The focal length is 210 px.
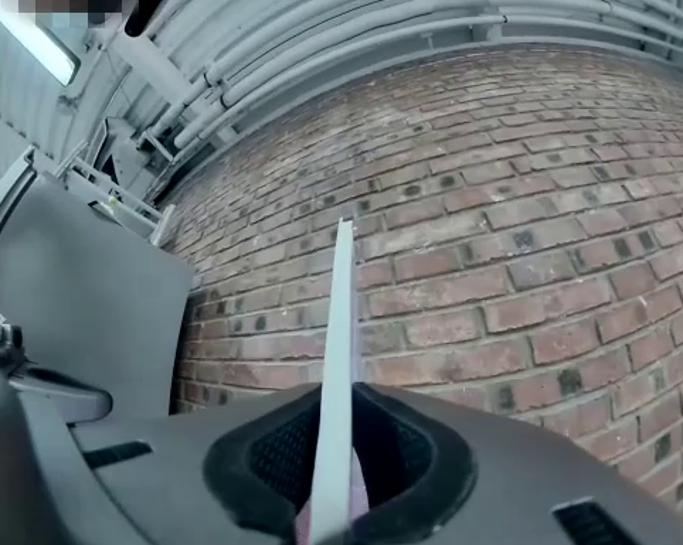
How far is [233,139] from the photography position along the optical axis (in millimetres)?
1322

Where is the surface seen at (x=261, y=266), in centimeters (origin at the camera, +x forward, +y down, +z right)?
(54.6, -1.5, -21.1)

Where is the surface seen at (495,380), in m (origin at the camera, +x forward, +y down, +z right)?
(0.245, 0.152, 0.217)

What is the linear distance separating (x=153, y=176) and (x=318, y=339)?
6.625 feet

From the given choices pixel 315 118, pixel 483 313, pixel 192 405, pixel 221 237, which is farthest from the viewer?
pixel 315 118

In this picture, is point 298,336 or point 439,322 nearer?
point 439,322

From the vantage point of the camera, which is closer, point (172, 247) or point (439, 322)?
point (439, 322)

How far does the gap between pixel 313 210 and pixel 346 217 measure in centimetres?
10.9

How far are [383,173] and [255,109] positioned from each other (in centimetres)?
128.4

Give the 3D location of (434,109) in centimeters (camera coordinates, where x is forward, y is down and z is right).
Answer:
(54.4, -51.1, 28.8)

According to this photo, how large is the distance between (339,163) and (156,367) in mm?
739

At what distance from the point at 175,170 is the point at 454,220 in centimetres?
197.5

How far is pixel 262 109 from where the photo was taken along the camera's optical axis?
1.181m

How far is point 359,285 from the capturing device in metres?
0.403

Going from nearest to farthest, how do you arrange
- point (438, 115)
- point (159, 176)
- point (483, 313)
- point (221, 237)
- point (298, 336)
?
1. point (483, 313)
2. point (298, 336)
3. point (438, 115)
4. point (221, 237)
5. point (159, 176)

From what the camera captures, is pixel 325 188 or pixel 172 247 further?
pixel 172 247

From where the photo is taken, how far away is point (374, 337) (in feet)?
1.141

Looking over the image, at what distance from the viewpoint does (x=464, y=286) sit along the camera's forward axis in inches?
12.55

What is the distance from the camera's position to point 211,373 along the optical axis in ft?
1.544

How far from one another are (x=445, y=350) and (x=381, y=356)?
100mm

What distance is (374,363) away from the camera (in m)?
0.329

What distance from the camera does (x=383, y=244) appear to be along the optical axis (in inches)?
16.39

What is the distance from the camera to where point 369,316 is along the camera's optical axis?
0.369 metres
